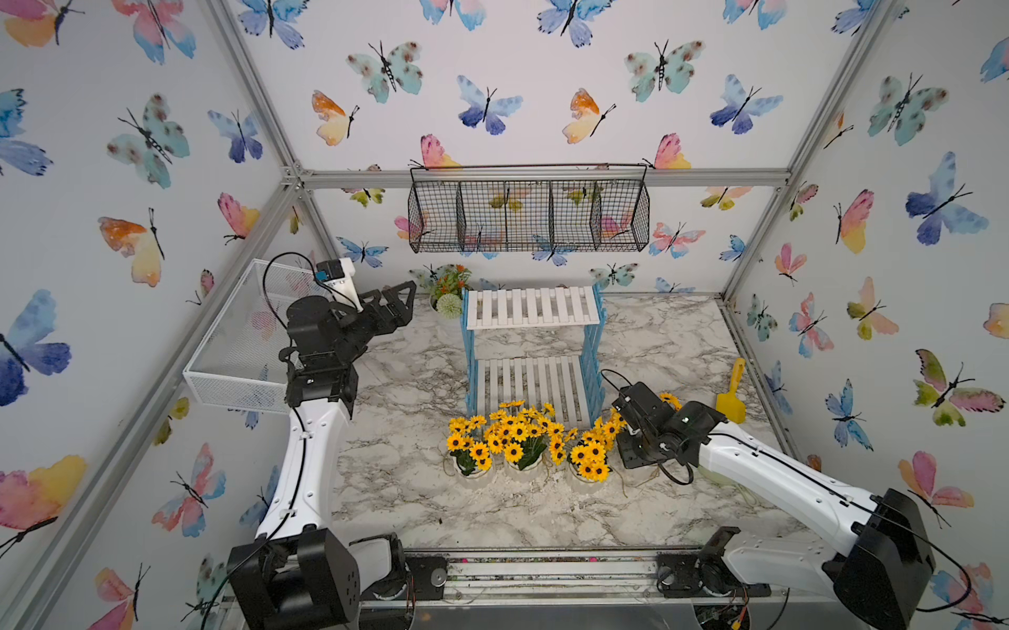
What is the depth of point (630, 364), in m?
1.074
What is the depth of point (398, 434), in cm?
94.6
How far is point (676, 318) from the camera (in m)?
1.185
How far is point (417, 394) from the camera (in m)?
1.015
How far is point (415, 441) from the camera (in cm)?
93.5
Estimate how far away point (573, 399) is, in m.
0.983
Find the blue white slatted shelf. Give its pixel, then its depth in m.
(542, 347), 1.114 m
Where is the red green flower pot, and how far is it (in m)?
(445, 301), 0.993 m
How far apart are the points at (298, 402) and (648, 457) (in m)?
0.550
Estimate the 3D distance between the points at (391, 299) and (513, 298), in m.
0.280
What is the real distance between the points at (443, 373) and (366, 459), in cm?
27.9
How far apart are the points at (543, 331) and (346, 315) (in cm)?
61.2
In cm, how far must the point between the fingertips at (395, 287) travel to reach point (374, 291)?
4.7
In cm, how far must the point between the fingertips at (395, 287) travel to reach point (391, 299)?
9.8
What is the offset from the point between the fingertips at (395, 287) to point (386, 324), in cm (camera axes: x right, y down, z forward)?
1.0, 7.0, -8.3
